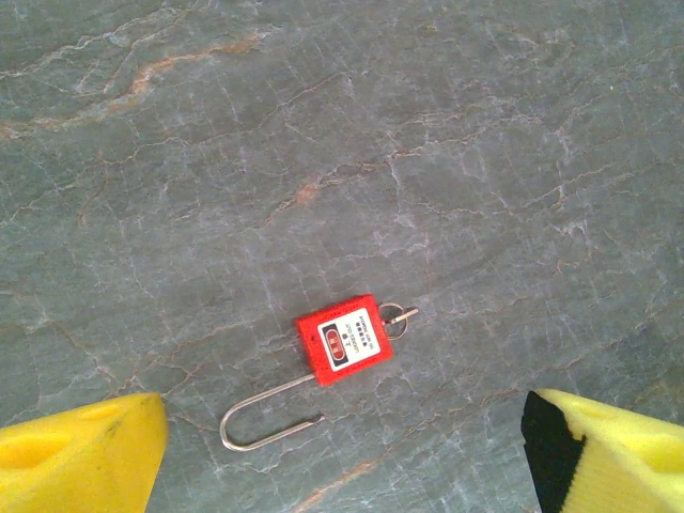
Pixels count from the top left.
<question>Estimate the distance between the camera and the point at (62, 477).</question>
<answer>roughly 6.2 centimeters</answer>
<question>Give me the difference in range between the point at (421, 383) and the point at (92, 268), the first being farther.</question>
<answer>roughly 4.4 centimeters</answer>
<question>Check whether the point at (213, 190) lies at a greater depth than the point at (615, 288).</question>
<answer>no</answer>
<question>Estimate how far the point at (213, 190) lies from the point at (217, 373) in the physical scene.</question>
<answer>roughly 10.4 centimeters</answer>
<question>how about the point at (486, 136), is it farther than 60 centimeters from the camera</question>
<answer>no</answer>
<question>So how far away from us is the point at (217, 373) in this picture?</question>
<answer>roughly 23.1 centimeters</answer>
<question>Please determine how far apart the point at (62, 477) and the point at (92, 268) are.</question>
<answer>roughly 18.3 centimeters</answer>
